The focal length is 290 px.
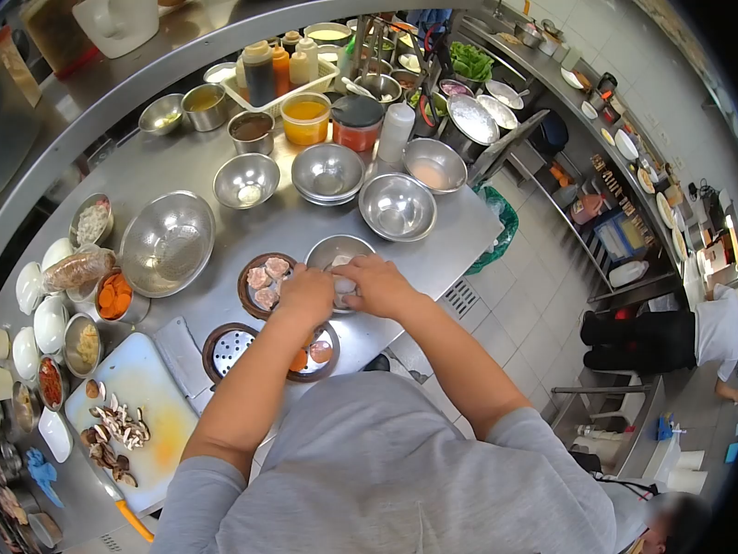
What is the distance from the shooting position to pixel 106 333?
474 millimetres

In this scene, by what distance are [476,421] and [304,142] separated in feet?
2.544

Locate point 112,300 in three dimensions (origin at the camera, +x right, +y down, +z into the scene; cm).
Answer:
(-55.3, 5.1, 42.9)

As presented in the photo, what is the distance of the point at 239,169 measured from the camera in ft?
1.906

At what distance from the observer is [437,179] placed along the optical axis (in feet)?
2.336

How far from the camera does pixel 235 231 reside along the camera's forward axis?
0.621 m

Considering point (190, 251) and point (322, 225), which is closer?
point (190, 251)

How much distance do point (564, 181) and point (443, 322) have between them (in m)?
2.152

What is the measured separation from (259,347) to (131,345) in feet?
1.366

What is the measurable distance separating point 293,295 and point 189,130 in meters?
0.703

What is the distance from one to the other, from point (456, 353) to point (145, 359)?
1.991 feet

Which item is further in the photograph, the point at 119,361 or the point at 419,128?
the point at 419,128

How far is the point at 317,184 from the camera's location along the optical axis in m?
0.651

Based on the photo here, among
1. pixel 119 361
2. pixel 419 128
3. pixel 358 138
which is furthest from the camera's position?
pixel 419 128

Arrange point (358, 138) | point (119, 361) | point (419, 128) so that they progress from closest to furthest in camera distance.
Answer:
point (119, 361) → point (358, 138) → point (419, 128)

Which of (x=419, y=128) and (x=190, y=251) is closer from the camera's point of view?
(x=190, y=251)

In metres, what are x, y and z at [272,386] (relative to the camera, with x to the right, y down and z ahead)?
(-0.121, 0.142, 0.332)

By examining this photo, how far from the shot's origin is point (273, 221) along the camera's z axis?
2.179ft

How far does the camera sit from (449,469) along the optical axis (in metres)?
0.220

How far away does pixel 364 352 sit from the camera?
57.3 centimetres

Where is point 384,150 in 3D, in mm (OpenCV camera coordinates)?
(49, -335, 708)

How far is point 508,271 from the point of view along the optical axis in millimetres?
1692

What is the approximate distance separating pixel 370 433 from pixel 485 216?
0.649 meters
